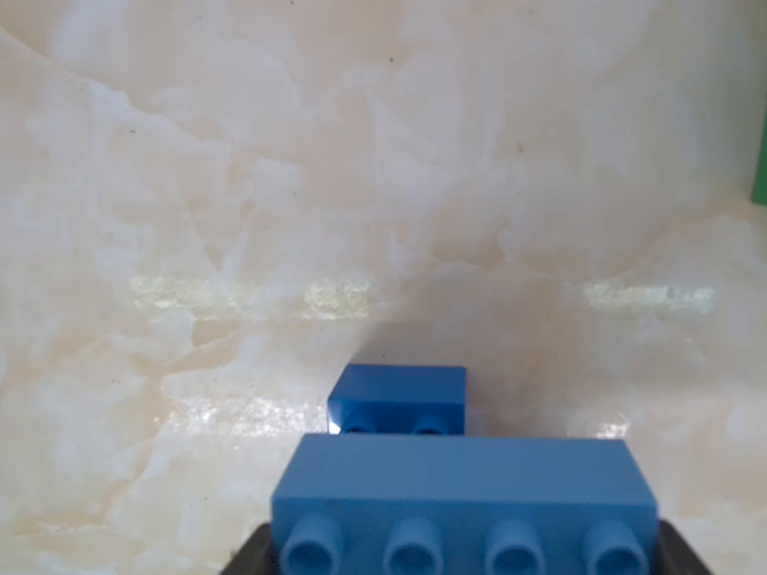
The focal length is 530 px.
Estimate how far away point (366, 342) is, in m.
0.137
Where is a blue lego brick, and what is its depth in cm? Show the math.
Pixel: (465, 555)
Edges: (276, 556), (650, 565)
Span in pixels = √((650 - 276)² + (565 - 556)²) = 374 px
Physical span ≈ 5.7 cm
Distance = focal length × physical span / span in pixels = 530 × 5.7 / 374 = 8.1 cm
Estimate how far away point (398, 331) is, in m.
0.136
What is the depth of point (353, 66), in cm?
12.5
